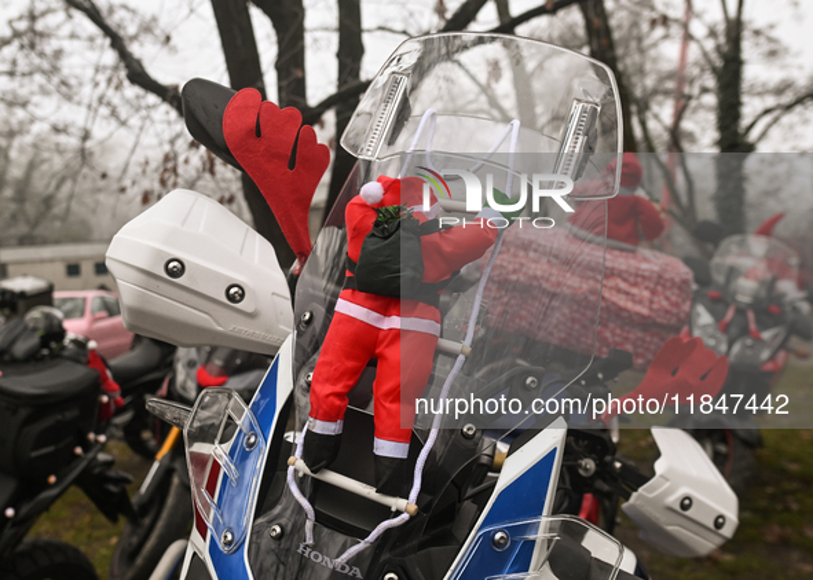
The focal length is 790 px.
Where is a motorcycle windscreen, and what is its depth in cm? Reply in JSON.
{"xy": [493, 102], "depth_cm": 99.3}
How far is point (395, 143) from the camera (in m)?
0.913
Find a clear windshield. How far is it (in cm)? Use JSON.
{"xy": [449, 180], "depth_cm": 84.9}
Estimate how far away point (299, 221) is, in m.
0.982
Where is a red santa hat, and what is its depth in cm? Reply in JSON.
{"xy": [395, 193], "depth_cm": 83.2}
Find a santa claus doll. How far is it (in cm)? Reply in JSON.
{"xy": [388, 319], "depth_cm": 78.4}
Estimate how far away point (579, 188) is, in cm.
85.9
